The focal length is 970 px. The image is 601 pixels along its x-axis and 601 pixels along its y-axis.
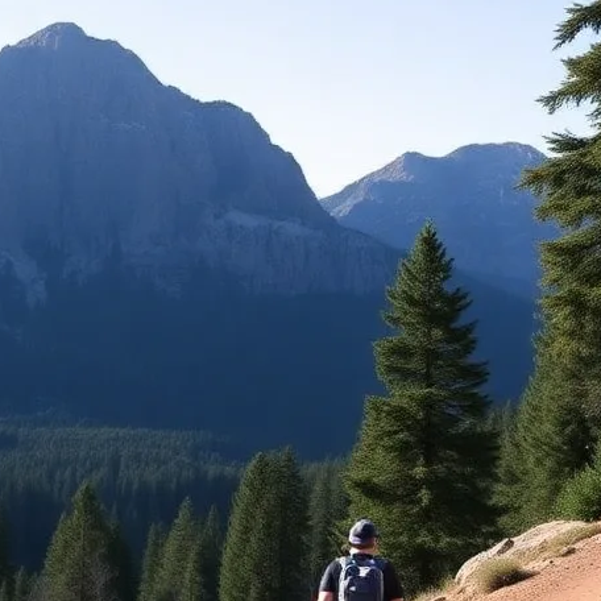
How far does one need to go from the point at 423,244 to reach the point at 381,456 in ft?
16.0

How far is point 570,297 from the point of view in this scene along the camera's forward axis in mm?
15610

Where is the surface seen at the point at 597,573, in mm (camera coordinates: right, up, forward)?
(3198, -2980, 10690)

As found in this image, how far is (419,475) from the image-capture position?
850 inches

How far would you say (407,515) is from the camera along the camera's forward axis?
2160 cm

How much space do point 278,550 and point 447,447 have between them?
23.6m

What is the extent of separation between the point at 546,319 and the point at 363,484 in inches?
226

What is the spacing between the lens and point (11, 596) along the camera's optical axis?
4882 centimetres

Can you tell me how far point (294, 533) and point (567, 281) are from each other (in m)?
31.0

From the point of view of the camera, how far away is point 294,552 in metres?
44.5

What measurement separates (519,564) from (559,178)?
6.80 meters

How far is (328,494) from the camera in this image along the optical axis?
59516mm

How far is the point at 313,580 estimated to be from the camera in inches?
1923

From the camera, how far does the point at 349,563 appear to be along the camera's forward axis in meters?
7.80

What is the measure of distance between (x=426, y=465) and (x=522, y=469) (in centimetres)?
1211

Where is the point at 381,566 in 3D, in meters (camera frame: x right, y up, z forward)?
(0.65, -2.16, 7.83)

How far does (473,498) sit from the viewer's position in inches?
862

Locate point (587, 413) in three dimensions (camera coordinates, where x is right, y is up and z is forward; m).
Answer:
(6.96, -2.82, 24.50)
